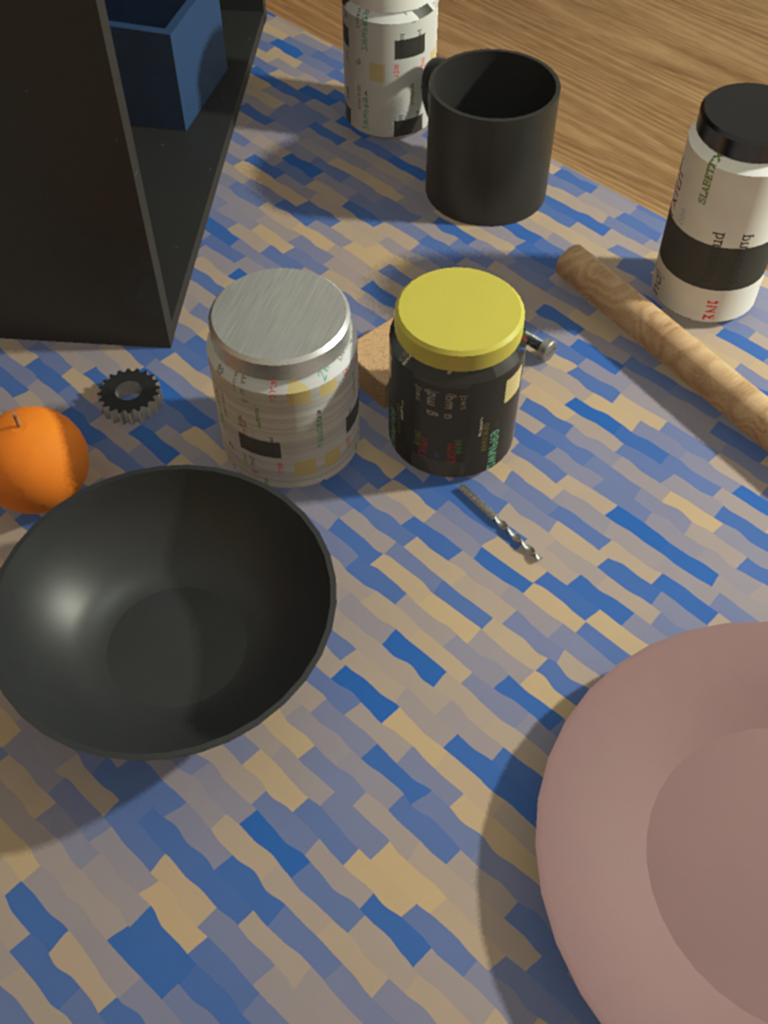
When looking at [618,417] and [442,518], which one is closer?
[442,518]

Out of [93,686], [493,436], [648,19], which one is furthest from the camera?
[648,19]

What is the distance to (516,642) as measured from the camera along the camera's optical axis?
570 mm

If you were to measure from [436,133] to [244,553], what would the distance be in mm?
346

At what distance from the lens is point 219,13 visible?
2.786ft

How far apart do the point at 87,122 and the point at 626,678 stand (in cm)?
40.5

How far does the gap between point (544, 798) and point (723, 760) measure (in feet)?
0.315

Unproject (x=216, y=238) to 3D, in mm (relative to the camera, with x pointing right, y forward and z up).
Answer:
(-120, 774, 196)

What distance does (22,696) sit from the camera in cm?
50.6

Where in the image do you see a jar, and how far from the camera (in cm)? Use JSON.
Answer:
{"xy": [455, 371], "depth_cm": 56.9}

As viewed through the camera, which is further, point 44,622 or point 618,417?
point 618,417

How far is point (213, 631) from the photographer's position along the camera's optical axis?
1.870ft

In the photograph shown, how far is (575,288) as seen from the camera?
728mm

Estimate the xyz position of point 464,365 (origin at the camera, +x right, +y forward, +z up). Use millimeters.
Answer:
(42, 563, 76)

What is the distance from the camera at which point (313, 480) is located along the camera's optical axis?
0.625 meters

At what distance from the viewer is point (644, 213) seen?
79.1 cm

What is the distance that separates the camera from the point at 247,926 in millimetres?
482

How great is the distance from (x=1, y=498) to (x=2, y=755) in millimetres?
143
